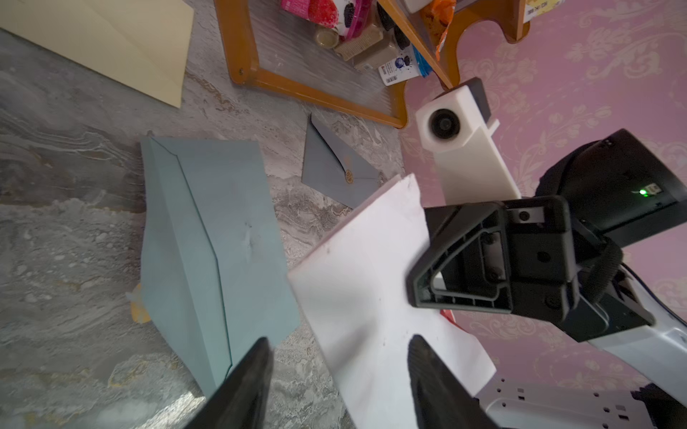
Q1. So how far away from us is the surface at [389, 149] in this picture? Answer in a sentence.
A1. The distance from the camera to the surface at [389, 149] is 24.4 inches.

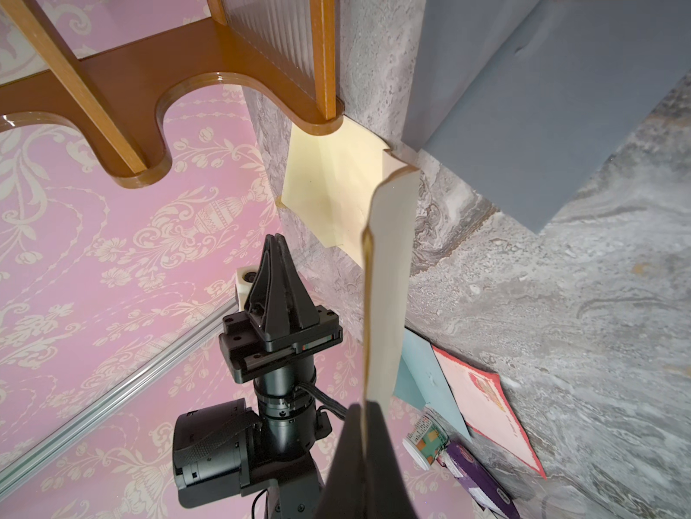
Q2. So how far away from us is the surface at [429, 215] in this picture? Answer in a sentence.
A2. The distance from the camera to the surface at [429, 215] is 9.5 inches.

